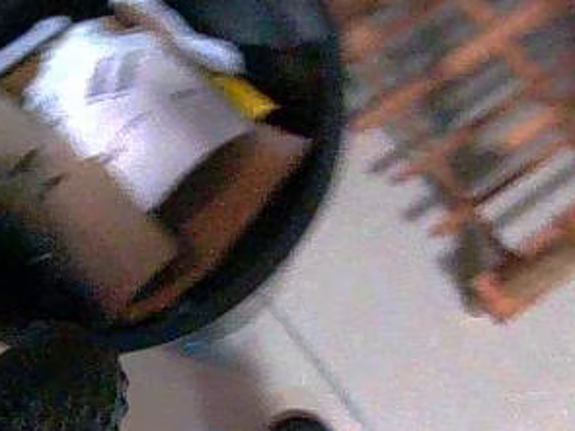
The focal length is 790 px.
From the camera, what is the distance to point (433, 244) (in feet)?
2.072

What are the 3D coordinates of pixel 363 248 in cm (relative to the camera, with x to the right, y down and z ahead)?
(6.2, 2.8, 63.8)

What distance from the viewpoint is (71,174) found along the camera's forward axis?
478 mm

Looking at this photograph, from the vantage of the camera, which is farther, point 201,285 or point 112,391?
point 201,285

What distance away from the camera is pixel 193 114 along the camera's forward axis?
0.486 m

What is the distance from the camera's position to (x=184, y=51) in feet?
1.671

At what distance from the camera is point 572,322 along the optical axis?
61.8 cm

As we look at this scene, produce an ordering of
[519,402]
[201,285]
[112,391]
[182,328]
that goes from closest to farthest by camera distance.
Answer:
[112,391] → [182,328] → [201,285] → [519,402]

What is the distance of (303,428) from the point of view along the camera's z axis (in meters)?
0.599

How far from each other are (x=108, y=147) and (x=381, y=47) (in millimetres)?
237

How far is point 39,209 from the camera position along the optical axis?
48.1 cm

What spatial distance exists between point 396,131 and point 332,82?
0.246 meters

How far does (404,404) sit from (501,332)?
0.097 m

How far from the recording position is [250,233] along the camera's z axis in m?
0.468

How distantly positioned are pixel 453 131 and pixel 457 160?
29mm

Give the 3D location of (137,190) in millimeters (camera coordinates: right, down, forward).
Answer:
(-87, -14, 470)

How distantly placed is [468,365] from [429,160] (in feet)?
0.550

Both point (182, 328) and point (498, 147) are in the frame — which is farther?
point (498, 147)

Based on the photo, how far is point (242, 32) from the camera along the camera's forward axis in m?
0.509

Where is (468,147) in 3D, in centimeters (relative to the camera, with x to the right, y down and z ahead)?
(14.5, -5.4, 63.1)

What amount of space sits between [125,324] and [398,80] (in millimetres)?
305

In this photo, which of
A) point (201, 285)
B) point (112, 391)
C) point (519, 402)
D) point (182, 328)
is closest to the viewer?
point (112, 391)

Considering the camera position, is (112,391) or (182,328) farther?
(182,328)
